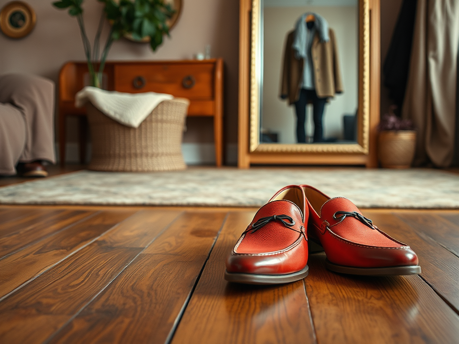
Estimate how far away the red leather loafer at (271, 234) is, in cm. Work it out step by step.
Edge pixels: (287, 185), (287, 283)
True size ≈ 14.8 cm
Size in the image = 283 − 185 = 98 px
Focal length ≈ 370 px
Distance from the camera = focal length × true size ÷ size in the image = 370 × 14.8 ÷ 98 = 55.9 cm
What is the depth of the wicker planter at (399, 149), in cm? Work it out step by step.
Edge pixels: (378, 149), (415, 149)
True size ≈ 28.2 cm
Size in the image = 415 − 378 = 37 px
Distance from the camera = focal length × true size ÷ size in the image = 370 × 28.2 ÷ 37 = 282.0 cm
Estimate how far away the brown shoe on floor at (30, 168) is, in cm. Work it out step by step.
Edge pixels: (16, 169), (45, 169)
True size ≈ 15.7 cm
Size in the image = 45 − 16 = 29 px
Distance from the camera = focal length × true size ÷ size in the image = 370 × 15.7 ÷ 29 = 200.3 cm
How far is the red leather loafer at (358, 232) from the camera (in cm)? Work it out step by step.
Edge pixels: (302, 184), (416, 273)
True size ≈ 22.9 cm
Size in the image = √((416 − 302)² + (273 − 184)²) = 145 px
Distance from the camera = focal length × true size ÷ size in the image = 370 × 22.9 ÷ 145 = 58.4 cm
